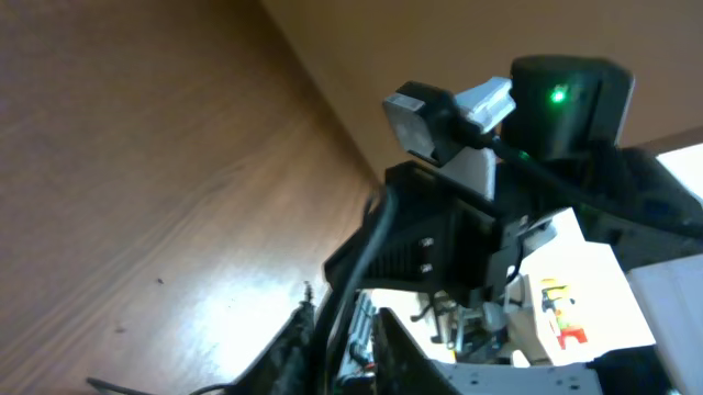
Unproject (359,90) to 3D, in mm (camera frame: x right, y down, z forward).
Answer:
(17, -250, 826)

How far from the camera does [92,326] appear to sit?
33.3 cm

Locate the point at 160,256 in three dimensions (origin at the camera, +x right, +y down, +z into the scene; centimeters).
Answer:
(-22.0, 6.7, 40.8)

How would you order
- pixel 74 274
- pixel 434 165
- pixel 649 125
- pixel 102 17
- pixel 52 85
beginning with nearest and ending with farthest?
pixel 434 165, pixel 74 274, pixel 52 85, pixel 102 17, pixel 649 125

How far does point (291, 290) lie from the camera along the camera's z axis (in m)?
0.560

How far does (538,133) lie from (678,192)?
97 millimetres

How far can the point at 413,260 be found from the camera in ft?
0.705

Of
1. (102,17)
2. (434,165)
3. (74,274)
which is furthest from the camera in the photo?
(102,17)

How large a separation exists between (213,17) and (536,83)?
0.598 m

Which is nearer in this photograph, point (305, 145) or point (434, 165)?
point (434, 165)

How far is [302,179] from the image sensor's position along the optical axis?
0.677m

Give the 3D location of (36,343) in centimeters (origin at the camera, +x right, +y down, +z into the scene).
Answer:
(-26.6, 12.3, 29.8)

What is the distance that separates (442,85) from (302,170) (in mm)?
353

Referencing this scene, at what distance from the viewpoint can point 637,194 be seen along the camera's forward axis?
230mm

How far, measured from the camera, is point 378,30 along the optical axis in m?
0.740

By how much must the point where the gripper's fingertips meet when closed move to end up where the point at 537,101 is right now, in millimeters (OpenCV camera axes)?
(116, -94, 125)

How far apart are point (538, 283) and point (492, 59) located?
2.599m

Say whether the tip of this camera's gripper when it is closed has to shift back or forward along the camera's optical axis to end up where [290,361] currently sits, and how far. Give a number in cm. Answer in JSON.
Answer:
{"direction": "back", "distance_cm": 3.0}

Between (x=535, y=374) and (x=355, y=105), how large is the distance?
64.6 centimetres

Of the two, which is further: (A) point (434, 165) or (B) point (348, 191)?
(B) point (348, 191)

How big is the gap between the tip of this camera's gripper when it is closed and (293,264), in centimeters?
50.1

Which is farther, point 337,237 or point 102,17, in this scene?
point 337,237

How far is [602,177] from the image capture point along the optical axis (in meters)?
0.232

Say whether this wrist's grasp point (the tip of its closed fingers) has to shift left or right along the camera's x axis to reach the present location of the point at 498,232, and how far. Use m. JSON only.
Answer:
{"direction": "right", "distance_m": 0.084}

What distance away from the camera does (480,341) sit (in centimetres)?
290.1

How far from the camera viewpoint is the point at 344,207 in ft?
2.514

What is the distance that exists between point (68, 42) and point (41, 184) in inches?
7.11
